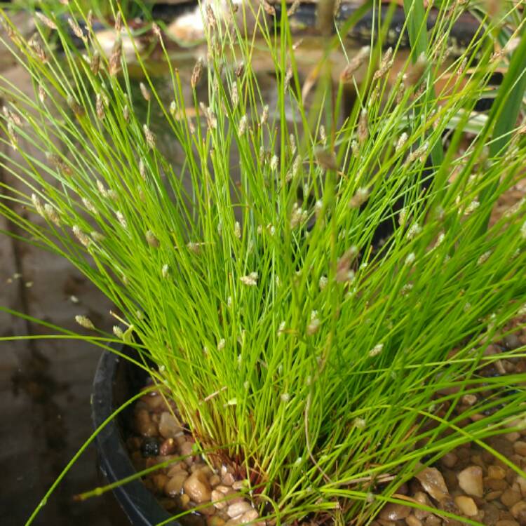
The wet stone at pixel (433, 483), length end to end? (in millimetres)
17 mm
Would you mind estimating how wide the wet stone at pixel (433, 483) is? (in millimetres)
10 mm
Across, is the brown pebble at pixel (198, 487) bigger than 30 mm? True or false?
false
